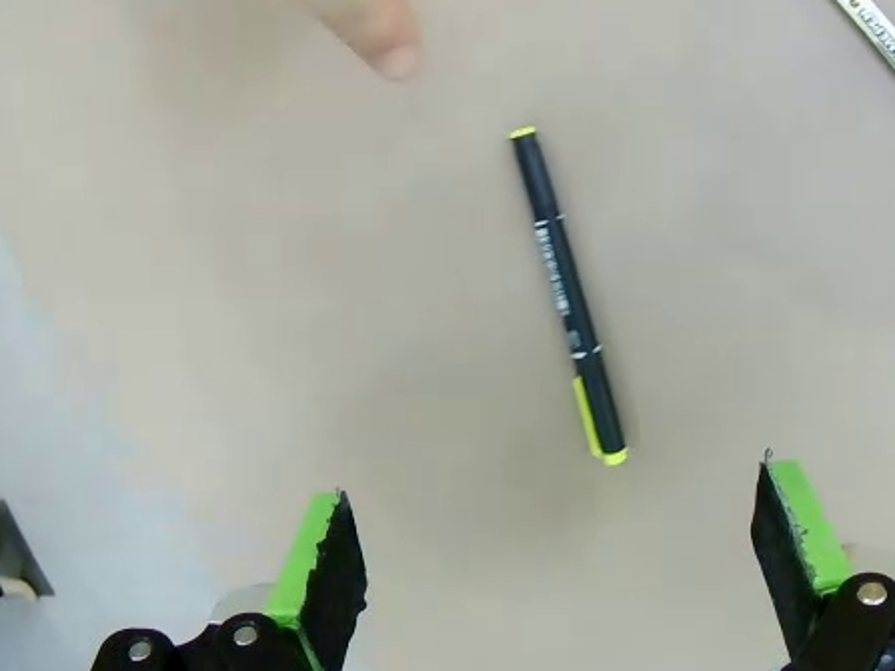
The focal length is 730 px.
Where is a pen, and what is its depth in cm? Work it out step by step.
Location: (593, 395)
Opposite edges: (526, 129), (612, 465)
Span in pixels = √((612 - 526)² + (465 - 129)²) = 347 px
True span ≈ 13.2 cm
Distance = focal length × true span / span in pixels = 730 × 13.2 / 347 = 27.8 cm
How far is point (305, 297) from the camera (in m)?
0.288
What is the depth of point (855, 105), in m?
0.247
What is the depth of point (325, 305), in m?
0.288
